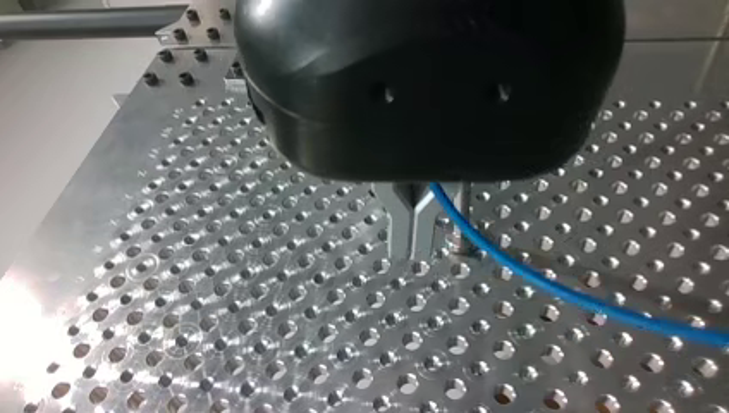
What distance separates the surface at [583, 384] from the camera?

21.8 centimeters

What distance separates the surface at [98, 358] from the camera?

25.4 centimeters

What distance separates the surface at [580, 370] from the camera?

22.2 centimeters

